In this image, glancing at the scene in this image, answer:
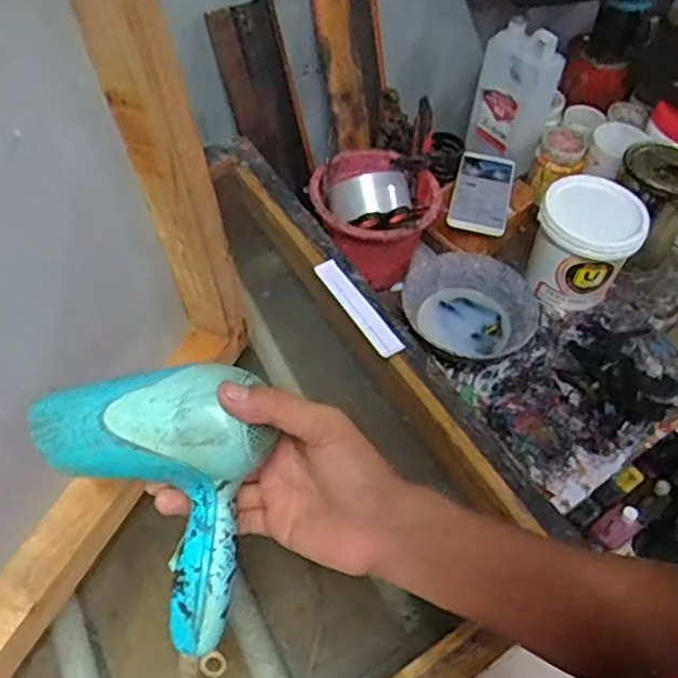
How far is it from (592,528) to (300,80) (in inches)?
38.25

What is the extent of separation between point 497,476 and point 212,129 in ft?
1.935

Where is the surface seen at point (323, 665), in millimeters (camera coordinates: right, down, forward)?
(-13, 277, 583)

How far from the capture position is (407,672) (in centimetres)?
46.9

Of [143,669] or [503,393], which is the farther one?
[503,393]

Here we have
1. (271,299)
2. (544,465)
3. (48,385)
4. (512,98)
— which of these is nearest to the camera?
(48,385)

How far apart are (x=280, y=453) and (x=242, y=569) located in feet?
0.689

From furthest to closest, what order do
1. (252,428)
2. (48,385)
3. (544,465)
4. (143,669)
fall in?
(544,465)
(143,669)
(48,385)
(252,428)

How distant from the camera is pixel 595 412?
75.8 cm

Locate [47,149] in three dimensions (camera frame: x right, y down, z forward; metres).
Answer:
(-0.173, -0.112, 0.411)

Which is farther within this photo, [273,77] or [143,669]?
[273,77]

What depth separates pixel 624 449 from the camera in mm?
745

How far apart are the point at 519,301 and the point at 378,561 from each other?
502 mm

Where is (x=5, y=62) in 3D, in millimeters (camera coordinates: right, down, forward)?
(-174, -145, 363)

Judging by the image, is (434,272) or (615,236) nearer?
(615,236)

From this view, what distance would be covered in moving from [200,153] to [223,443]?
204mm

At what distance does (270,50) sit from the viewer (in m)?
0.811

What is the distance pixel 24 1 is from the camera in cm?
35.3

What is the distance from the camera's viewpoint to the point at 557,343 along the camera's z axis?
2.705ft

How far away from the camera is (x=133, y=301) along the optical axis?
1.679 ft

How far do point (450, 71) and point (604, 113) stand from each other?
258 mm

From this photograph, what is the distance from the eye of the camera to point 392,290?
34.00 inches

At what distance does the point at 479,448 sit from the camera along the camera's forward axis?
0.577 metres
